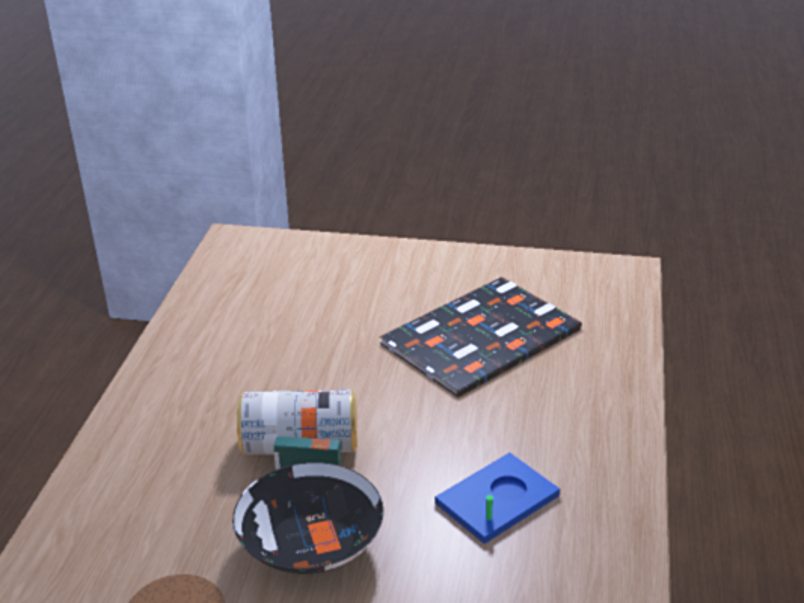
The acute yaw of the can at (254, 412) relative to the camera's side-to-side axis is 1°.
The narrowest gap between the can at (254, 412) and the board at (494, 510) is 4.1 inches.
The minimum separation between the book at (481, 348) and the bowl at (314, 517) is 8.1 inches.
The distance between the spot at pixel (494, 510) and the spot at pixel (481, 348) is 10.7 inches.
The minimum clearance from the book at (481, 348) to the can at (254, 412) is 4.7 inches.
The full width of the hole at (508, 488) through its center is 1.5 inches.
